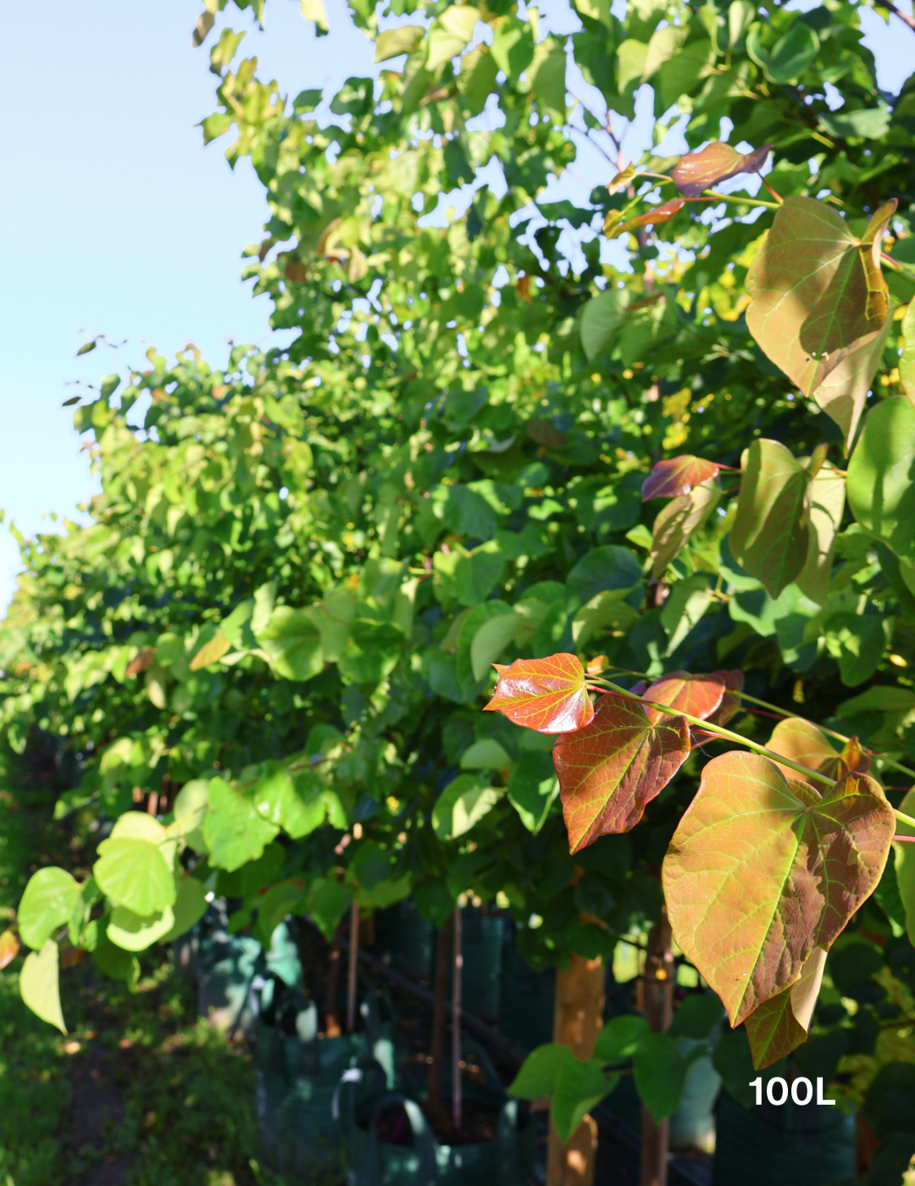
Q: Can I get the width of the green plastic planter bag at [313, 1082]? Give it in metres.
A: 0.5 metres
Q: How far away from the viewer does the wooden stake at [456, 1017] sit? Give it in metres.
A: 3.1 metres
